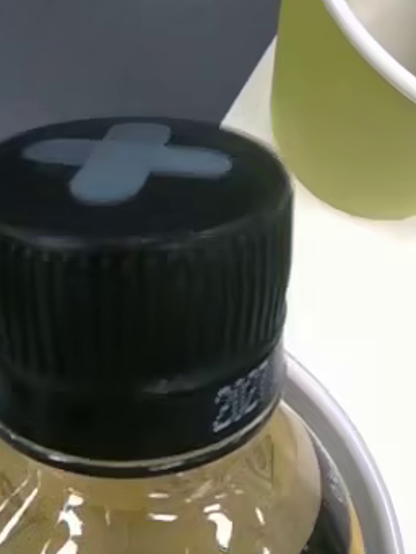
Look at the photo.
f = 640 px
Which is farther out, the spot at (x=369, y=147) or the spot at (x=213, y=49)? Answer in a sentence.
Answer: Seen from the camera, of the spot at (x=369, y=147) and the spot at (x=213, y=49) the further one is the spot at (x=213, y=49).
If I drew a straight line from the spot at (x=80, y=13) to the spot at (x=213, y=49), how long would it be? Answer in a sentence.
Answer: The direct distance between the spot at (x=80, y=13) and the spot at (x=213, y=49) works out to 9.9 cm.
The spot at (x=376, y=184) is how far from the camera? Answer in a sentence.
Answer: In this image, the depth of the spot at (x=376, y=184) is roughly 35.7 cm.
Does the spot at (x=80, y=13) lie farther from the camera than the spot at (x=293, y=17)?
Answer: yes
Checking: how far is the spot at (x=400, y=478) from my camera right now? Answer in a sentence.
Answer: The image puts the spot at (x=400, y=478) at a depth of 43.2 cm.
